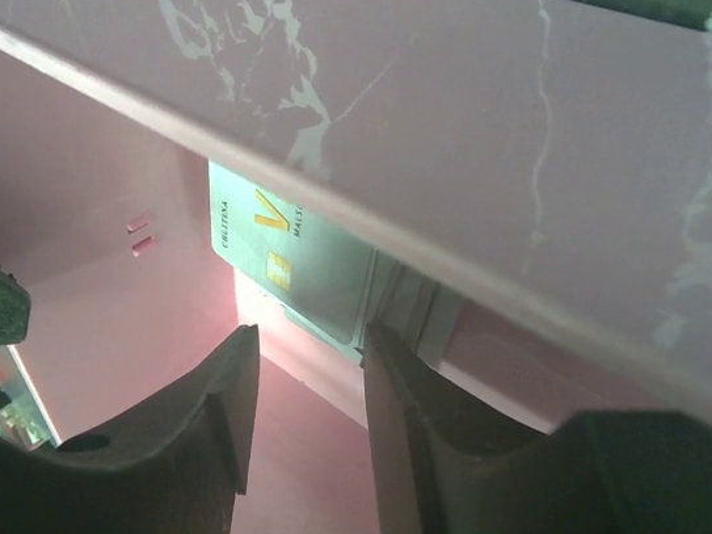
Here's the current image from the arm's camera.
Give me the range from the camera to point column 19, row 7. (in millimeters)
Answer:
75
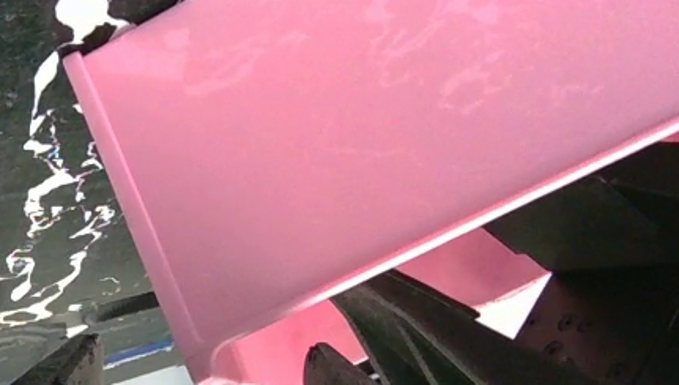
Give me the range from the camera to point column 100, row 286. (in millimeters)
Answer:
269
